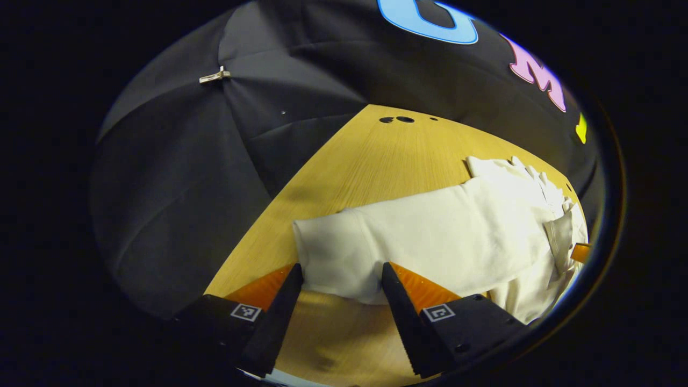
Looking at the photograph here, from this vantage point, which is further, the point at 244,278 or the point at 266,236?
the point at 266,236

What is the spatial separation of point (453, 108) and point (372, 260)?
0.561 m

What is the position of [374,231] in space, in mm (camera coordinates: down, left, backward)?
(37, -29, -159)

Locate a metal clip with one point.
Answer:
[213, 77]

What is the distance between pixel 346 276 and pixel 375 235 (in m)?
0.051

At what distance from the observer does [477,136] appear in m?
0.369

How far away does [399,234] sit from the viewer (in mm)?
161

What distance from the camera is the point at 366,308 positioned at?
11.8 cm

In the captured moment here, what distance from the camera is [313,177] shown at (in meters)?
0.251

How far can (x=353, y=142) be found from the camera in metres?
0.317

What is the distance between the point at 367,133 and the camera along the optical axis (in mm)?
347

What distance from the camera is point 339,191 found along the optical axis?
0.746 ft

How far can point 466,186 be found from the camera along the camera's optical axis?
0.212 metres

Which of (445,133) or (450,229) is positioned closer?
(450,229)

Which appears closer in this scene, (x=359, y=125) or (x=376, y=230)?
(x=376, y=230)

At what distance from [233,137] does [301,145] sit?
0.738ft

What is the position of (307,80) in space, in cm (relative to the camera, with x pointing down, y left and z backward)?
(-39.7, 10.7, -39.4)

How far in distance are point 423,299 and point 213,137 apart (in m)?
0.539
